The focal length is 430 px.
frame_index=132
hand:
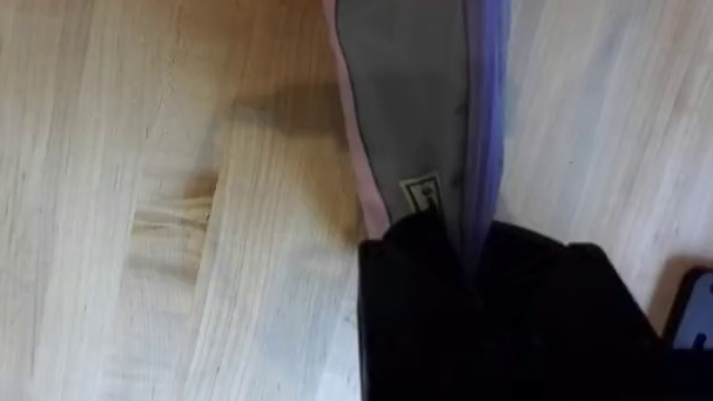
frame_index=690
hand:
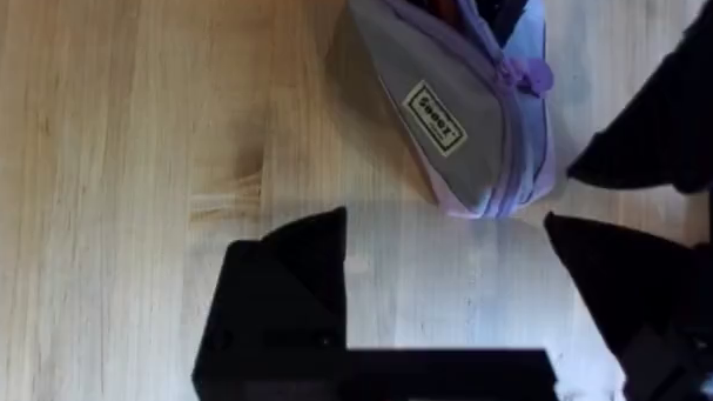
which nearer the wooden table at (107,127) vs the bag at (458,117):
the bag
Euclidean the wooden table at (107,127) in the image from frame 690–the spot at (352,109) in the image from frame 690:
0.164 metres
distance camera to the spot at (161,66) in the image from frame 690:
0.287 metres
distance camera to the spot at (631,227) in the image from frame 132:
0.260 metres
